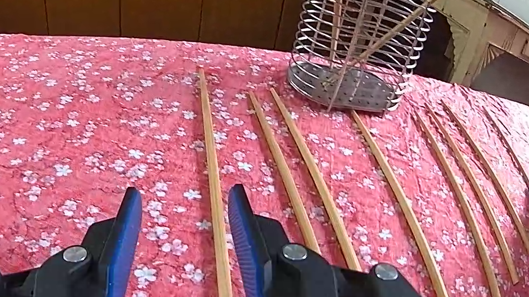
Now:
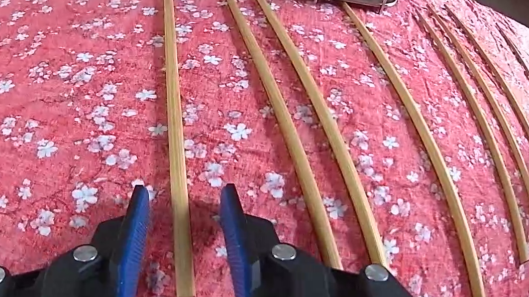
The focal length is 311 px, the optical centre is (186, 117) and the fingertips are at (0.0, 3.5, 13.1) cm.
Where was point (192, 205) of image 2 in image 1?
[232, 285]
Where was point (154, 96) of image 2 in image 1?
[199, 196]
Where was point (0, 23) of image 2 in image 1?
[49, 104]
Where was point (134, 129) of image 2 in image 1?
[184, 223]
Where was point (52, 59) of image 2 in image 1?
[106, 151]
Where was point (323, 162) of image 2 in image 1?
[331, 252]
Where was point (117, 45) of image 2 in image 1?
[164, 146]
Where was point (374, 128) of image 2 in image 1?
[372, 223]
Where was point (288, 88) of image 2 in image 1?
[305, 192]
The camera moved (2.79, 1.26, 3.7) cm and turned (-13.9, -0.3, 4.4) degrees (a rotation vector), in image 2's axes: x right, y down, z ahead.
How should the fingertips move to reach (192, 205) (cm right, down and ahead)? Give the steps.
In image 1: (232, 285)
Lens distortion: too large to triangulate
Depth by eye ≈ 12.4 cm
Right of the camera = (x − centre x) × depth / focal length = (192 − 186) × 12.4 / 311 = 0.2 cm
Down from the camera = (y − centre y) × depth / focal length = (205 − 117) × 12.4 / 311 = 3.5 cm
From the fingertips = (right, down, depth) − fingertips = (0.2, 3.5, 12.4) − (0.0, 3.5, 13.1) = (0.2, 0.0, -0.7) cm
Between the fingers? yes
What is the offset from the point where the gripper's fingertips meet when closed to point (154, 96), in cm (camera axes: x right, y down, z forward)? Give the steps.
In image 1: (199, 196)
Lens distortion: small
Corrected for the turn = (199, 196) rotated by (13.9, 0.3, -4.4) degrees = (203, 118)
Parallax in x = 203 − 154 = 49 px
Pixels from centre = 203 − 186 = 17 px
Depth = (focal length × move right − pixels from centre × move ahead) / parallax = (311 × 2.79 − 17 × 3.7) / 49 = (867.69 − 62.9) / 49 = 804.79 / 49 = 16.4 cm
Right of the camera = (x − centre x) × depth / focal length = (154 − 186) × 16.4 / 311 = -1.7 cm
Down from the camera = (y − centre y) × depth / focal length = (96 − 117) × 16.4 / 311 = -1.1 cm
From the fingertips = (right, down, depth) − fingertips = (-1.7, -1.1, 16.4) − (0.0, 3.5, 13.1) = (-1.7, -4.6, 3.3) cm
Between the fingers? no
